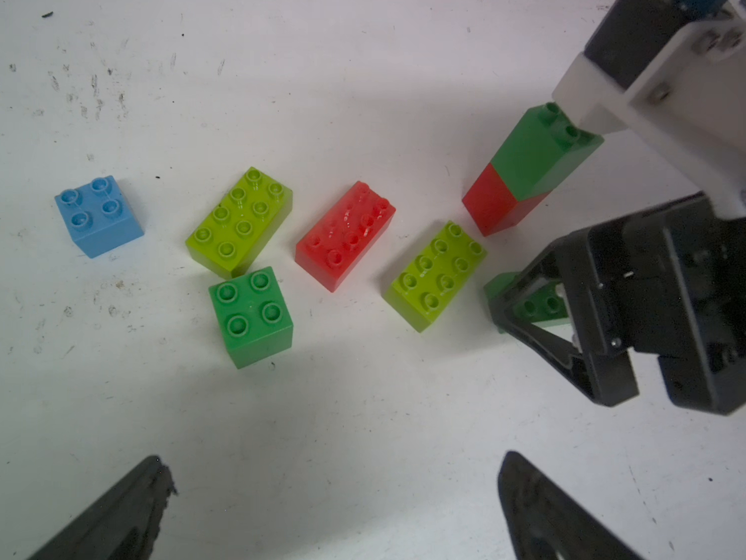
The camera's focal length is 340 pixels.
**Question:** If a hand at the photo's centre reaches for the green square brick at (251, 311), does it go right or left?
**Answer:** left

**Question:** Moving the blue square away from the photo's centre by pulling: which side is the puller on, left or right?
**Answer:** left

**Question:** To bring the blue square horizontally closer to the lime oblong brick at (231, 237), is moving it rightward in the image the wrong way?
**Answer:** no

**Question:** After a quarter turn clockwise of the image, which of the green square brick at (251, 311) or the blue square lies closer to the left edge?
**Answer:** the green square brick

